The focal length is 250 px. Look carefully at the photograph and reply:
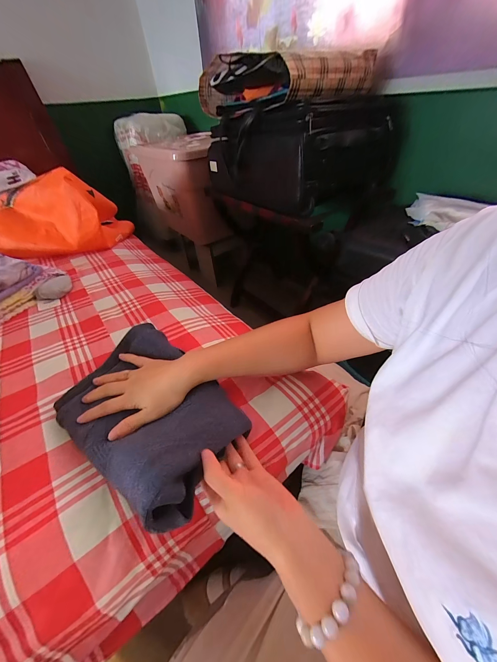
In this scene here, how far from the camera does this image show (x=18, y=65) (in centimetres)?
121.5

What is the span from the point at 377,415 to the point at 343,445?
20.8 cm

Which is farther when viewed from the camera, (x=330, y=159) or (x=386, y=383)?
(x=330, y=159)

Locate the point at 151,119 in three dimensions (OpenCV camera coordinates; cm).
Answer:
(-53.0, -116.2, 138.6)

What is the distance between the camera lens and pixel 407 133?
746 millimetres

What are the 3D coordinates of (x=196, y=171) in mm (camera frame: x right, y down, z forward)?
(-213, -652, 1031)

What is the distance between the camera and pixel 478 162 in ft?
2.67

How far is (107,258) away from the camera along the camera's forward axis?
0.82 m

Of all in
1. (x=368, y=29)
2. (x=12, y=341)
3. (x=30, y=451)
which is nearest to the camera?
(x=30, y=451)

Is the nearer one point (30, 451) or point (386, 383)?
point (386, 383)

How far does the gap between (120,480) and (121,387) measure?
0.440 feet

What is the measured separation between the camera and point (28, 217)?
2.719 ft

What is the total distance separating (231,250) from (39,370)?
1110 mm

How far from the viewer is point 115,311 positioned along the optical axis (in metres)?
0.60

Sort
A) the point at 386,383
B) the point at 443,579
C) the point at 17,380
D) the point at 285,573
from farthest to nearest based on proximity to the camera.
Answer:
1. the point at 17,380
2. the point at 386,383
3. the point at 285,573
4. the point at 443,579

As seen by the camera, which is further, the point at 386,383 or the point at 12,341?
the point at 12,341

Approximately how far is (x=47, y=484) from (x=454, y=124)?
1.27 meters

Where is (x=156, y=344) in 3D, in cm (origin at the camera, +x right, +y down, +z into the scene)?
(-15.4, 2.3, 42.2)

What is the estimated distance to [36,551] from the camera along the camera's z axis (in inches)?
11.22

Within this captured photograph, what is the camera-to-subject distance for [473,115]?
74.6 cm

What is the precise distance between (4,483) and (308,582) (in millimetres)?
384

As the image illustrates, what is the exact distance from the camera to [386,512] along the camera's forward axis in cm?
23.5

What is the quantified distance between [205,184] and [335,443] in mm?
1104
